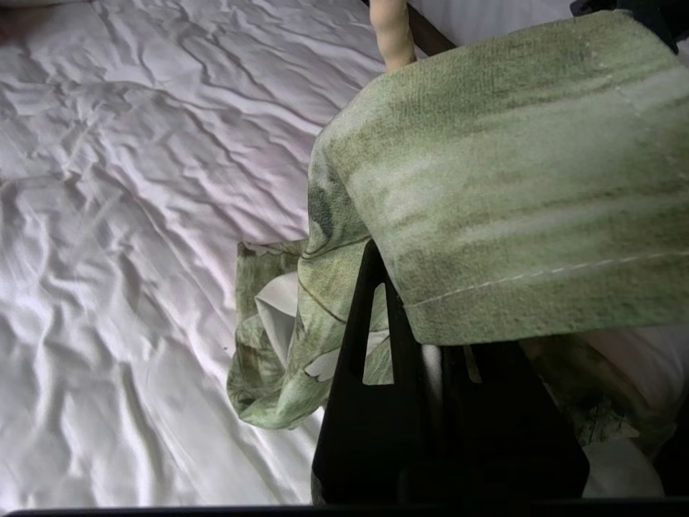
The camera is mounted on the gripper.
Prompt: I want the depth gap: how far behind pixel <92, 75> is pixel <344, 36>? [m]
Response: 0.129 m

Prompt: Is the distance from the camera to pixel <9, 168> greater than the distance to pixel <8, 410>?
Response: Yes

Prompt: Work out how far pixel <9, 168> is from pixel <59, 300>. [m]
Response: 0.215 m

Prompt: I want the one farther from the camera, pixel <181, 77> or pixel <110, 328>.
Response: Pixel <181, 77>

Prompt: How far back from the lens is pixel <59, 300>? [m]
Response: 0.491 m

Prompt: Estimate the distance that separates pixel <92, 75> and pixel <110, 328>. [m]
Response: 0.426 m

